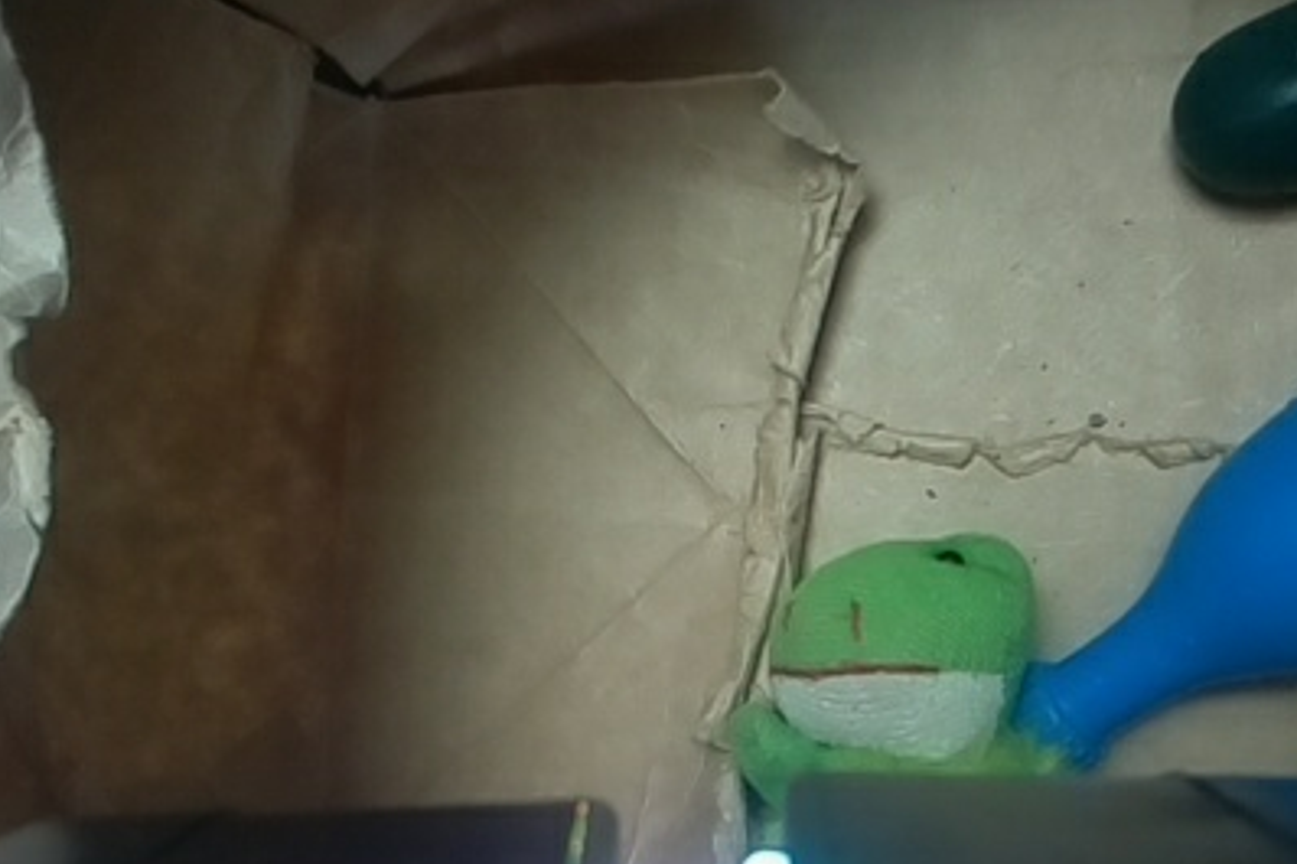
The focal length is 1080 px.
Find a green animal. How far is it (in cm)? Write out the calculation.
Location: (901, 643)
Edge pixels: (742, 708), (1032, 643)
Apparent size = sqrt((1032 - 742)^2 + (708 - 643)^2) = 297 px
True size ≈ 4.1 cm
Depth = focal length * true size / apparent size = 1080 * 4.1 / 297 = 14.9 cm
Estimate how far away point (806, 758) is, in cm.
14.6
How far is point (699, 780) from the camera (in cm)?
16.8
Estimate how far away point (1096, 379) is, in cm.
16.4
